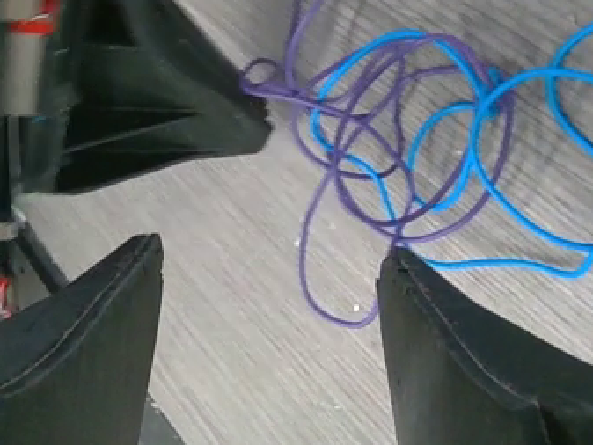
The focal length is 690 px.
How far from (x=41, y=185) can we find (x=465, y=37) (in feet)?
0.426

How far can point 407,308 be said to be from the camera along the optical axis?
0.387 ft

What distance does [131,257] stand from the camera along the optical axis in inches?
5.11

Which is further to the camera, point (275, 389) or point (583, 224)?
point (275, 389)

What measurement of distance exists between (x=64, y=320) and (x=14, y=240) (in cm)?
40.0

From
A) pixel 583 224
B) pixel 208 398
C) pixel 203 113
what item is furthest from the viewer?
pixel 208 398

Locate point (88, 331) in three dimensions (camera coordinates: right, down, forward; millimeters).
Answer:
(-29, 15, 96)

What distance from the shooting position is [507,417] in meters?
0.069

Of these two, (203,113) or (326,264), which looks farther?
(326,264)

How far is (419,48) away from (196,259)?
0.537ft

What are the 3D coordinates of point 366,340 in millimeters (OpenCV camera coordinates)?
(26, 43, 259)

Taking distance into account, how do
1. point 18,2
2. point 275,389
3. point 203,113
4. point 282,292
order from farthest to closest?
1. point 275,389
2. point 282,292
3. point 203,113
4. point 18,2

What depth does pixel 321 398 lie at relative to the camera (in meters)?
0.289

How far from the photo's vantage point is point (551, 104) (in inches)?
7.10

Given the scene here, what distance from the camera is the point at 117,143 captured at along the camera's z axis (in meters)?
0.217

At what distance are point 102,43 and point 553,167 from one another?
0.124m

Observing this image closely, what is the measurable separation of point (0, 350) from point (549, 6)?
0.501ft

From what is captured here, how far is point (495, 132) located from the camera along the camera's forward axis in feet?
0.644

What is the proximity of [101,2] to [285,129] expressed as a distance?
0.356ft

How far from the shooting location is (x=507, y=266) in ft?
0.678

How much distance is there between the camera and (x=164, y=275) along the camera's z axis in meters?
0.351

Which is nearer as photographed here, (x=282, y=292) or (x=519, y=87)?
(x=519, y=87)

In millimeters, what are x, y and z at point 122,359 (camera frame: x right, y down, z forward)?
(-29, 23, 116)
